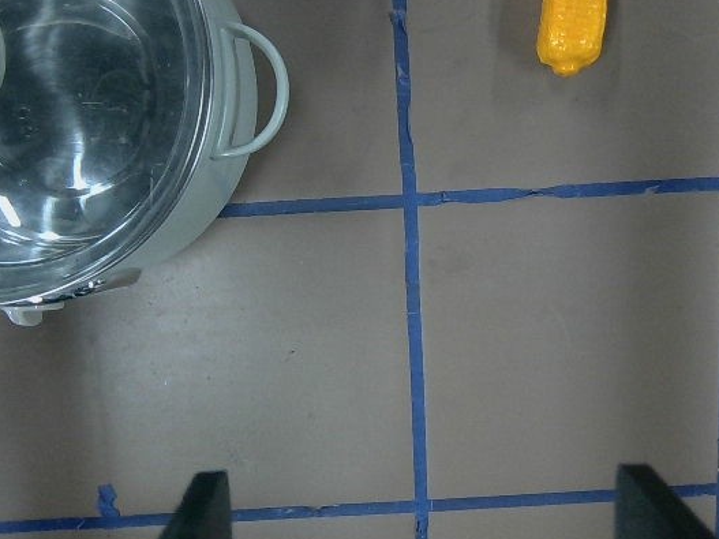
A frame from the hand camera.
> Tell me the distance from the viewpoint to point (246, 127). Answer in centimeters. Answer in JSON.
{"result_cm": 37.1}
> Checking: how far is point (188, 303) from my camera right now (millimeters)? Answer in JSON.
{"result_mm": 473}
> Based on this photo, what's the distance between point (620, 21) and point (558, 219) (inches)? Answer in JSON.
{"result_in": 5.7}
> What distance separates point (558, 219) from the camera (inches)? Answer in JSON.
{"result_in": 18.0}
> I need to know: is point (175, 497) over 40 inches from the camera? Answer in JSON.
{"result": false}
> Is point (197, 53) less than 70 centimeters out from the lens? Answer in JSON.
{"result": true}
